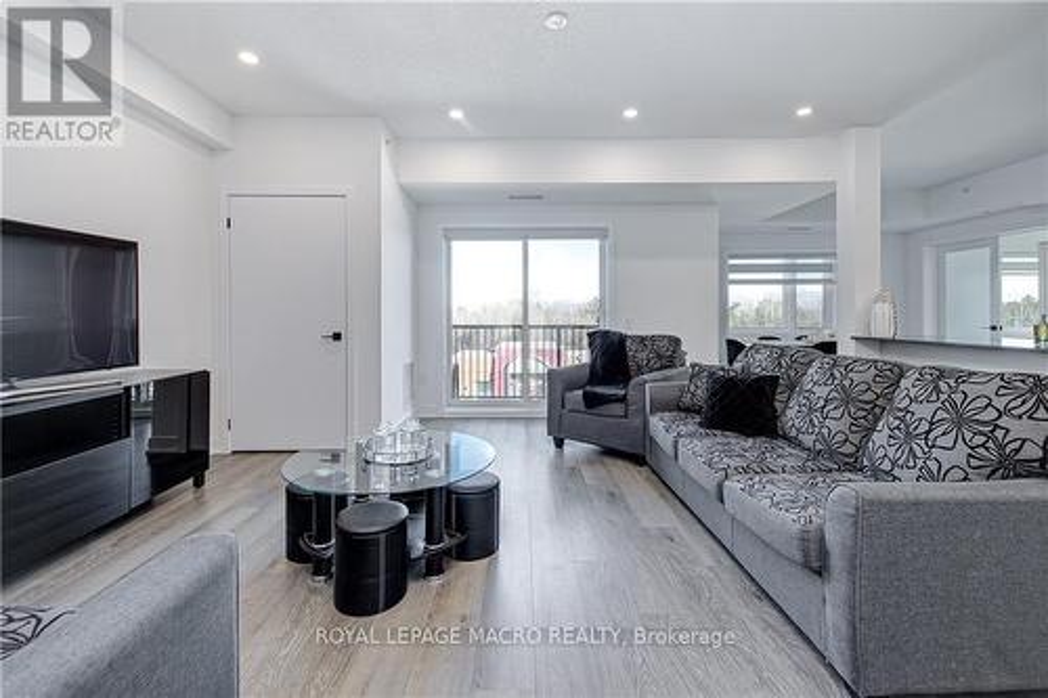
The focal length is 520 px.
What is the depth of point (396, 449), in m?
2.486
